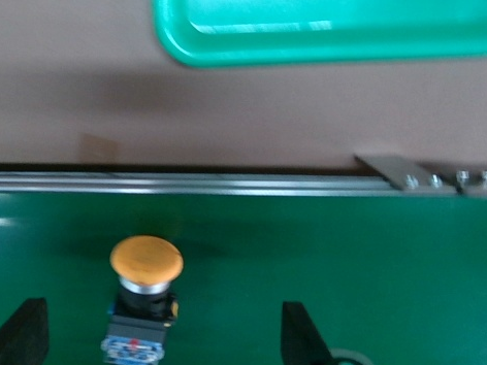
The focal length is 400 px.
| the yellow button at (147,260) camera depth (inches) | 8.9 |
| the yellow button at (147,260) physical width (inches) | 1.6 |
